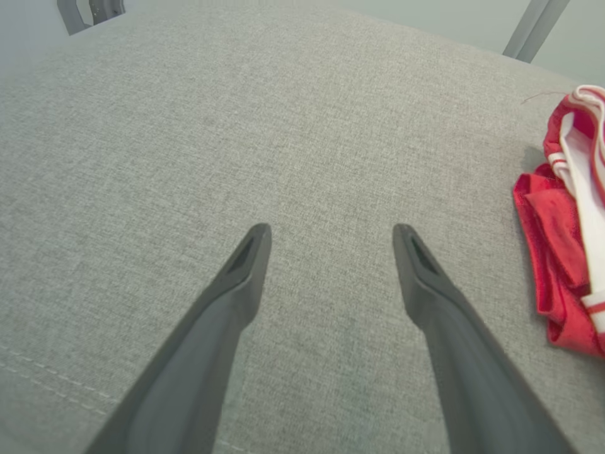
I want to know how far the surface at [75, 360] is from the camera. 12.7 cm
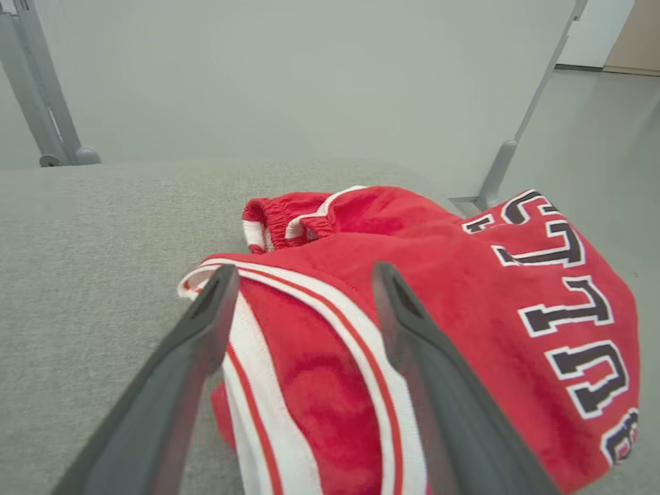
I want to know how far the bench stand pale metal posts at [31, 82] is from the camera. 50.2 cm
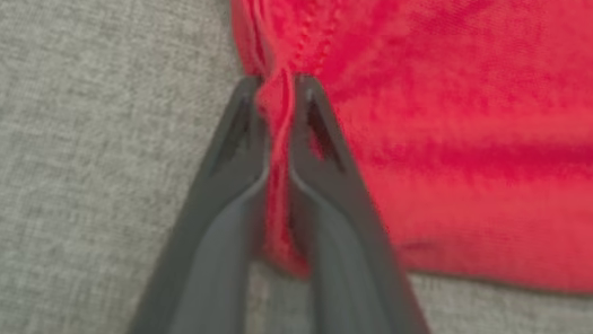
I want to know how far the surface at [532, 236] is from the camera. 10.4 cm
